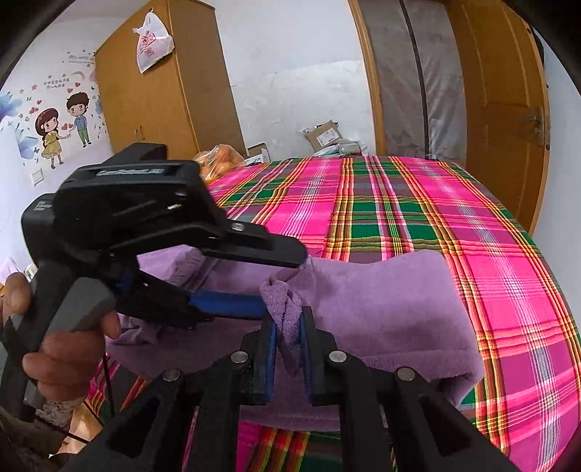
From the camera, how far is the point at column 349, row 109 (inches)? 47.0 in
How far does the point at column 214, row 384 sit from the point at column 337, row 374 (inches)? 1.7 in
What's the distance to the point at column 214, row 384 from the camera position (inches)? 2.5 in
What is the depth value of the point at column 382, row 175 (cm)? 44.7 cm
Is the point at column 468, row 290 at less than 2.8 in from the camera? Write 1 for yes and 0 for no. 0
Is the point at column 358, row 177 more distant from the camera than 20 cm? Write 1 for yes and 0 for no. 1
